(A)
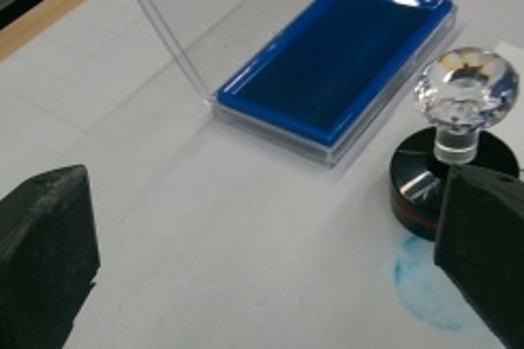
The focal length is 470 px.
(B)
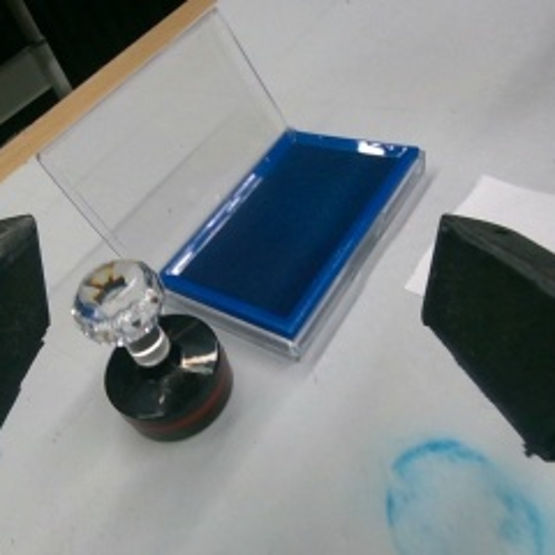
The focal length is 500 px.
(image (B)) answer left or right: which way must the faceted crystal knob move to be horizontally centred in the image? right
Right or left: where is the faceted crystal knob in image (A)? right
